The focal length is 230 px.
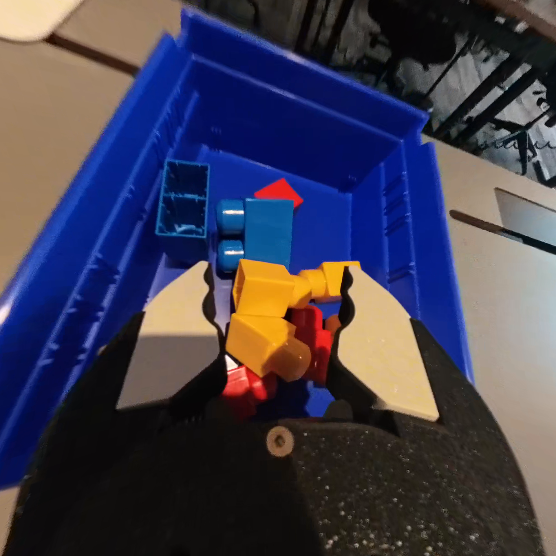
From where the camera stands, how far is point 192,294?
96 millimetres

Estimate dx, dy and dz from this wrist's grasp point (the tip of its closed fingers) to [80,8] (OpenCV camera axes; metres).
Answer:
(-0.232, -0.307, 0.132)

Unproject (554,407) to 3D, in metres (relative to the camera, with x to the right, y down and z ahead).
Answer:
(0.349, 0.164, 0.295)

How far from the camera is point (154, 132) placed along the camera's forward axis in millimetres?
154

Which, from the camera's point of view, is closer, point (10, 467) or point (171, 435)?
point (171, 435)

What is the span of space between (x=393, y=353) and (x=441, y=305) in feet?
0.32

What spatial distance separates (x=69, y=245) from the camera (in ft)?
0.34

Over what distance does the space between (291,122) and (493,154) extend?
271.5 cm

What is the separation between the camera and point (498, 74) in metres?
1.41

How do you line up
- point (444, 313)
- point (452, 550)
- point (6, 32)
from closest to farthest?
point (452, 550), point (444, 313), point (6, 32)

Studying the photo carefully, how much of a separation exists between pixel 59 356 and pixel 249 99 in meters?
0.23

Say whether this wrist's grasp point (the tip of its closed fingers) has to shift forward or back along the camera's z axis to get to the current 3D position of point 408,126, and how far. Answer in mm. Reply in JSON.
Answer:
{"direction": "forward", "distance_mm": 67}

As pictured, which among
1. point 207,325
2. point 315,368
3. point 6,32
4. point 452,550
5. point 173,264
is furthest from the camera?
point 6,32

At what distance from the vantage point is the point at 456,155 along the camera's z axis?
0.44m

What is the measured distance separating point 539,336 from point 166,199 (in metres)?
0.50

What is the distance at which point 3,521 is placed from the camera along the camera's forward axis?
133 mm

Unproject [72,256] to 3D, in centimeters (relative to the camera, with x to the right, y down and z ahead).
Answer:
(-9.5, -1.0, 10.8)

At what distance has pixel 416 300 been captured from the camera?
16.2 cm

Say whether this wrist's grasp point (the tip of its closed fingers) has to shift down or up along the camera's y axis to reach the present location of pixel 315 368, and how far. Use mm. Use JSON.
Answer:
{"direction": "down", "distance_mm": 79}

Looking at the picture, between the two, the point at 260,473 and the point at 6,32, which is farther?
the point at 6,32

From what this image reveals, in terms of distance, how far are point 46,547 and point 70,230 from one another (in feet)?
0.35

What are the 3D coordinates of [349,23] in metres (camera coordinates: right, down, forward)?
(0.642, -2.295, 2.107)

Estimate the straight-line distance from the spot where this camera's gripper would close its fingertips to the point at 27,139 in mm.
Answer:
259

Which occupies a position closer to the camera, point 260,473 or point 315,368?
point 260,473

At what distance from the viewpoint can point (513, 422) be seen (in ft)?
0.89

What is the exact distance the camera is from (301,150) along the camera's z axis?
9.46 inches

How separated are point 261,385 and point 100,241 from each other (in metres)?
0.13
